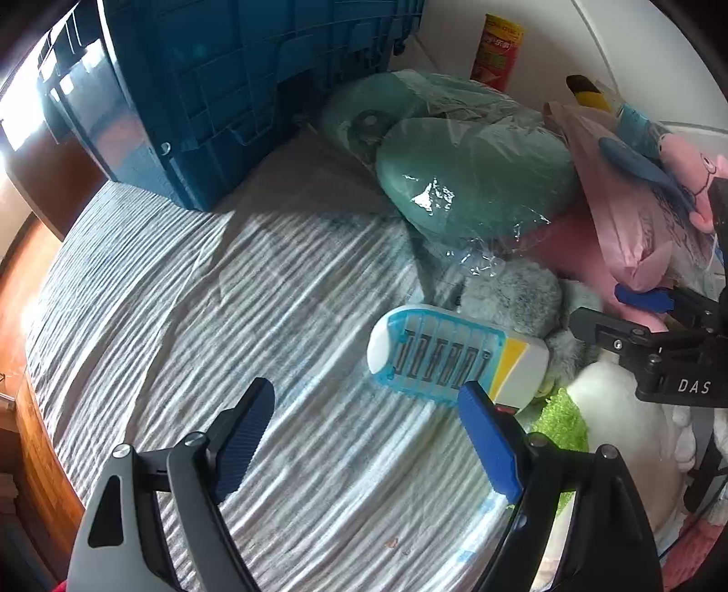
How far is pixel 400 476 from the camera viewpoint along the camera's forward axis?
0.550 ft

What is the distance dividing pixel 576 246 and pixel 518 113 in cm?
15.2

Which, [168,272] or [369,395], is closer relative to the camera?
[369,395]

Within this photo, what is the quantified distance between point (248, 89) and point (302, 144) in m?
0.15

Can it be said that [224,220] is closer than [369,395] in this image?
No

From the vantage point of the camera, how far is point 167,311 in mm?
207

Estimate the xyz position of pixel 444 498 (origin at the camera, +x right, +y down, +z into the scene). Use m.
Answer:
(0.058, 0.136, 0.160)

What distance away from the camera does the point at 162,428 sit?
6.54 inches

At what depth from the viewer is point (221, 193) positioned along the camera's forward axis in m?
0.25

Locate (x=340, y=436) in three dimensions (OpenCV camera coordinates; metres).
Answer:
(-0.016, 0.089, 0.178)

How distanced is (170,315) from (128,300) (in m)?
0.07

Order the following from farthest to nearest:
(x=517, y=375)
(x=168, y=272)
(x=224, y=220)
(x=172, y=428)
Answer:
1. (x=224, y=220)
2. (x=168, y=272)
3. (x=172, y=428)
4. (x=517, y=375)

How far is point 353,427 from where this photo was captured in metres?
0.18

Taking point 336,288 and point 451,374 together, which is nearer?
point 451,374

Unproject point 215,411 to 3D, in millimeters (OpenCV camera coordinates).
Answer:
(-110, 77, 177)

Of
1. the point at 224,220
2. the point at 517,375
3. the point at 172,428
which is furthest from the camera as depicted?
the point at 224,220

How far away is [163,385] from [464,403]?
22.1cm

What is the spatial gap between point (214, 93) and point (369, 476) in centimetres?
28.8

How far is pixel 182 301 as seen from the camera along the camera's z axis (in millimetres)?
210

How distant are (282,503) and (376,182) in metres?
0.30

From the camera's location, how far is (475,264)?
177mm

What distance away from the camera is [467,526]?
0.15m

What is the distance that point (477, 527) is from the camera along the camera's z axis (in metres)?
0.15
